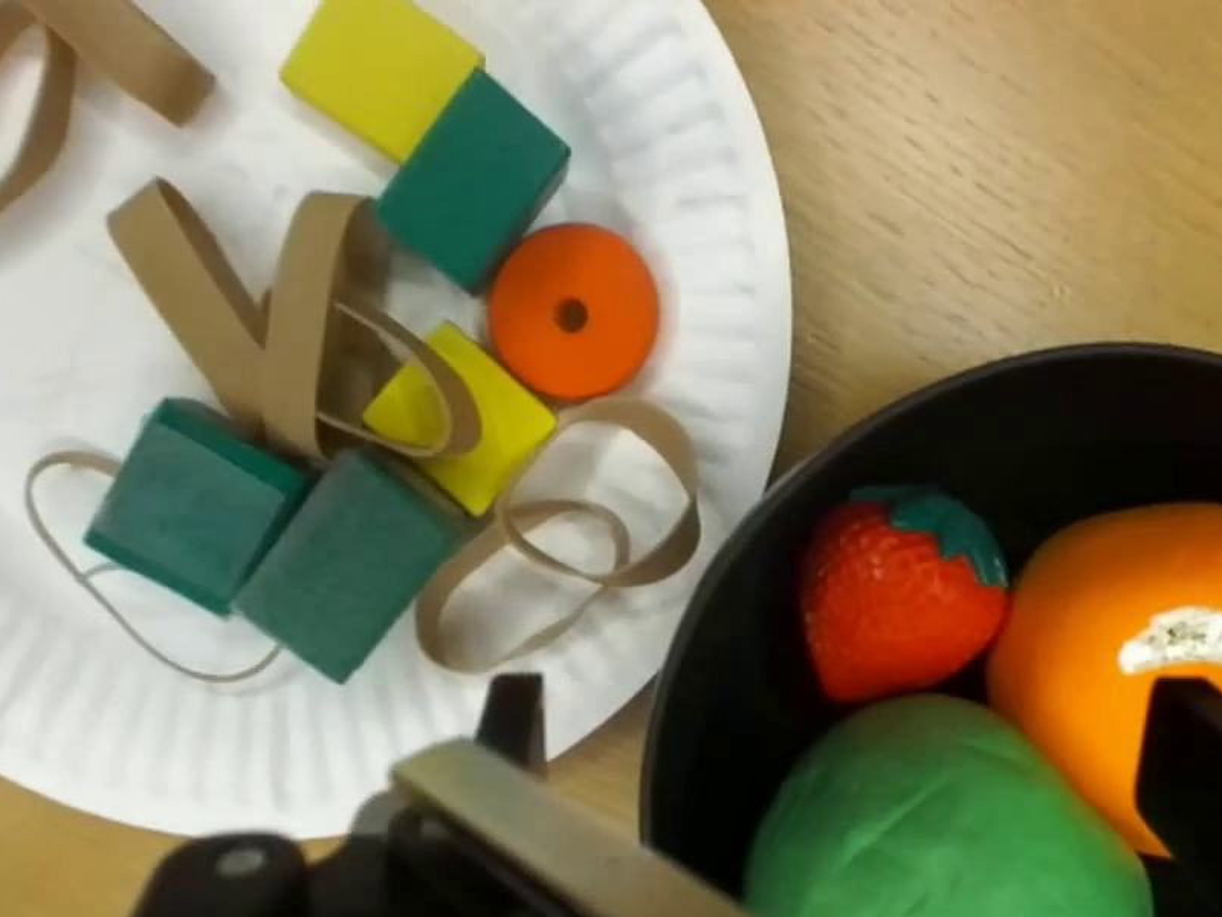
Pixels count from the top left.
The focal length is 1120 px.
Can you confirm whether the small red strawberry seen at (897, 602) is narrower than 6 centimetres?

yes

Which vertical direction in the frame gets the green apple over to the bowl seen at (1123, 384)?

up

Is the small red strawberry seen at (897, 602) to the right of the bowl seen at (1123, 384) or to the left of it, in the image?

left

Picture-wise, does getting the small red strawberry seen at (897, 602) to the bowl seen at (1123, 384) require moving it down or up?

up

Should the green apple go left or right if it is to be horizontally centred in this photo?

left

